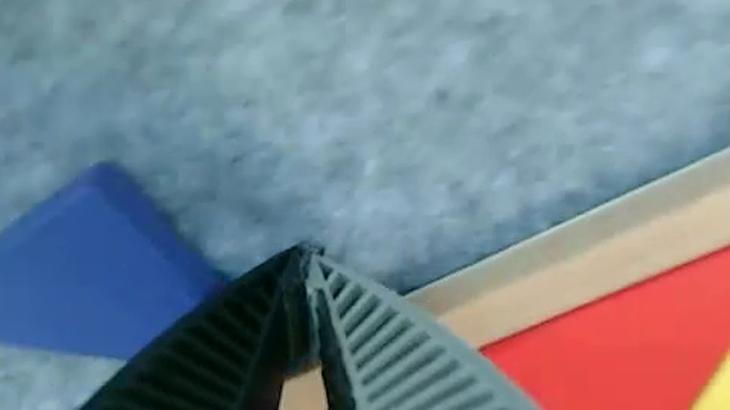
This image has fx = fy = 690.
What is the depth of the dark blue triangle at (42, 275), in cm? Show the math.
Actual size ≈ 2.8 cm
Edge pixels: (9, 228), (99, 355)
Size in pixels = sqrt((99 - 9)^2 + (355 - 228)^2) = 156 px
Distance = focal length * actual size / size in pixels = 690 * 2.8 / 156 = 12.4 cm
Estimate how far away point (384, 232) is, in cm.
11.0
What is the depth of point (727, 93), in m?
0.10
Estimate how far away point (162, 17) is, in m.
0.09
